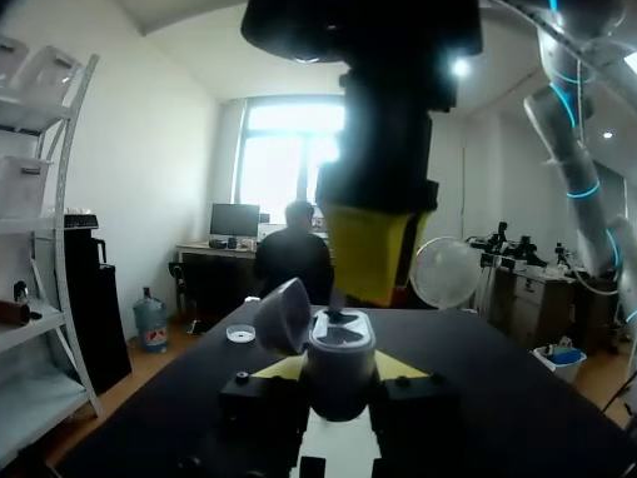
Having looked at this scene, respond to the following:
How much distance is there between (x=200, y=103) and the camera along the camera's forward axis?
2.46 meters

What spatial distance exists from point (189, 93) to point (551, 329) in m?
3.78

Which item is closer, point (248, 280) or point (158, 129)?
point (158, 129)

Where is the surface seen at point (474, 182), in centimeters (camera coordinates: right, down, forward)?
(184.5, -70.8, 269.4)

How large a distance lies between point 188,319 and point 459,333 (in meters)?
2.49

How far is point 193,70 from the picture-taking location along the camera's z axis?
210.3cm

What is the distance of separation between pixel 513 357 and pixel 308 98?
3.21 meters

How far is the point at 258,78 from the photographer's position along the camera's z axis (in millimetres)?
2425

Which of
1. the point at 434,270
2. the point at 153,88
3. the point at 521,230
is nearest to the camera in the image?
the point at 434,270

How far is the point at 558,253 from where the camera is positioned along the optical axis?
1801mm

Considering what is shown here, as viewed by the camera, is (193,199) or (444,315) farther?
(193,199)

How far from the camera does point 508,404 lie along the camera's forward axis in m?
0.24

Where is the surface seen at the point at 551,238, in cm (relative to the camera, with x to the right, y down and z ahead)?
(243.1, -5.0, 196.7)

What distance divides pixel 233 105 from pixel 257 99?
0.32 meters

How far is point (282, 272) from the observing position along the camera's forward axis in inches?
58.57

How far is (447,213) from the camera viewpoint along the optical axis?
2780mm

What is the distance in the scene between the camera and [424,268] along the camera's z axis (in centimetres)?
108.5
